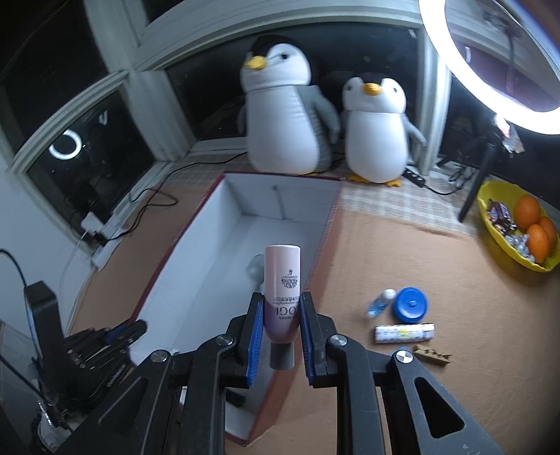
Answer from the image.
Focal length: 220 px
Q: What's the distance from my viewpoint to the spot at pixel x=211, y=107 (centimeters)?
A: From the lens, the spot at pixel x=211, y=107 is about 61.9 centimeters away.
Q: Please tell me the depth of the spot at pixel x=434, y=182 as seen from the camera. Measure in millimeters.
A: The camera sees the spot at pixel x=434, y=182 at a depth of 359 millimeters.
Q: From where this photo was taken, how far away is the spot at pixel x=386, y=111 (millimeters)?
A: The camera is separated from the spot at pixel x=386, y=111 by 269 millimeters.
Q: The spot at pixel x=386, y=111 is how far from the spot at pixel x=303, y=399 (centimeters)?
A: The spot at pixel x=386, y=111 lies at a distance from the spot at pixel x=303, y=399 of about 42.7 centimeters.
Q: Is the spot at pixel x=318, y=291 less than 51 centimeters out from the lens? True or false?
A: True.
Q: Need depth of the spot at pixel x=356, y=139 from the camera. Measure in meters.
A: The spot at pixel x=356, y=139 sits 0.327 meters from the camera.
